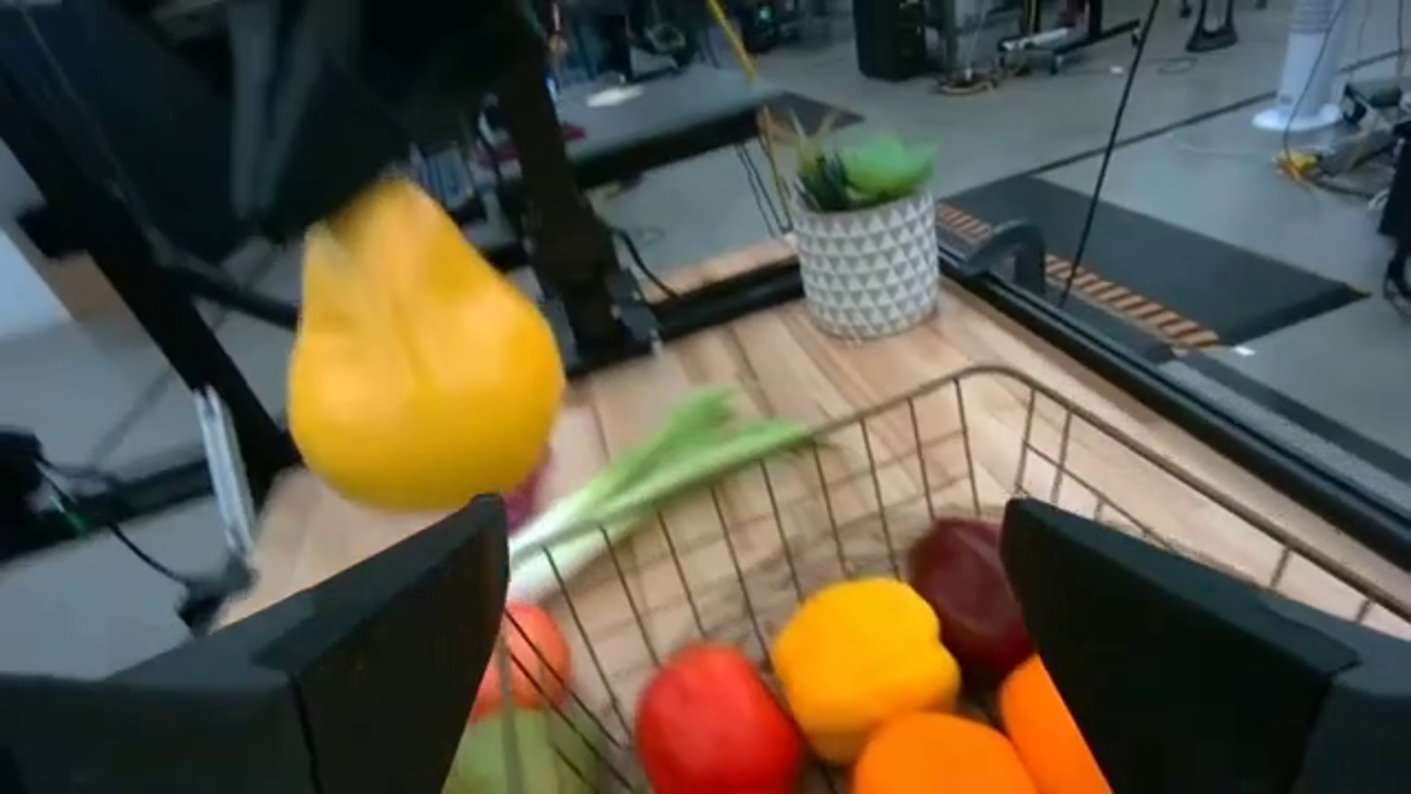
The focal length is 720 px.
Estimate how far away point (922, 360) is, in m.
0.631
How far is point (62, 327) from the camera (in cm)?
439.0
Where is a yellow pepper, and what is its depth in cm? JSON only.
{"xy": [869, 649], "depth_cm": 32.1}
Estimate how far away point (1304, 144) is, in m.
2.607
